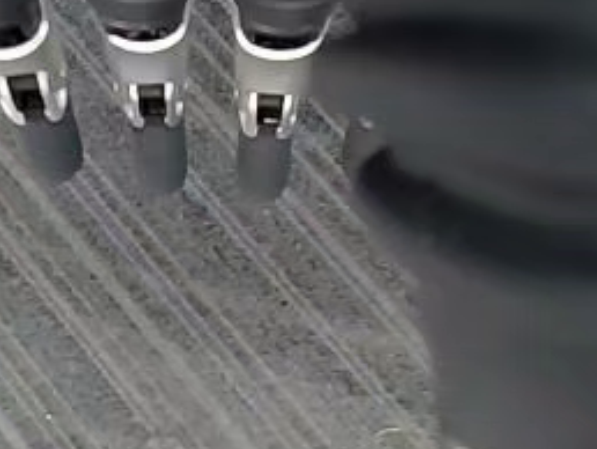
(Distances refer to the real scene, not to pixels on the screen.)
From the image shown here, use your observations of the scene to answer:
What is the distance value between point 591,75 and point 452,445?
0.069 m

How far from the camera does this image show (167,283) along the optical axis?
61.5 cm

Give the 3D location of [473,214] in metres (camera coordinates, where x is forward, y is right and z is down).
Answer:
(0.117, 0.028, -0.001)

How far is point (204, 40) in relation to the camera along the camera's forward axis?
2.032ft

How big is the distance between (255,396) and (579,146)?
55.7 centimetres

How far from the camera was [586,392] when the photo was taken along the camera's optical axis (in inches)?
3.94

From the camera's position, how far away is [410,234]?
114 mm

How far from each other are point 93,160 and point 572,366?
582mm

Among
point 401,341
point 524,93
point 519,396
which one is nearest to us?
point 524,93

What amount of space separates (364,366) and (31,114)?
43.0cm

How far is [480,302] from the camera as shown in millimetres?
109

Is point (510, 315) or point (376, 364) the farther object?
point (376, 364)

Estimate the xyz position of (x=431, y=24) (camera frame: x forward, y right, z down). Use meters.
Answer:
(0.065, 0.011, -0.017)

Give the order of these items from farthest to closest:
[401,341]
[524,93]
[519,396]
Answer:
[401,341]
[519,396]
[524,93]

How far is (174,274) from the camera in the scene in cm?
61.4

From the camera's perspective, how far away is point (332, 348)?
1.902 ft

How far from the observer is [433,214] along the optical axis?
0.117 meters

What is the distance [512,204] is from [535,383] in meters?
0.029

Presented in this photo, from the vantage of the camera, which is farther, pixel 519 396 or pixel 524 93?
pixel 519 396

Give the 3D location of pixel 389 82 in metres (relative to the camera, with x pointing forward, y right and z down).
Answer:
(0.069, 0.008, -0.013)

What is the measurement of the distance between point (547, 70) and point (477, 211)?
5.9 cm

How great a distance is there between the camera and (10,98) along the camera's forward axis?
0.177m

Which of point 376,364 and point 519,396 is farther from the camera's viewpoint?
point 376,364
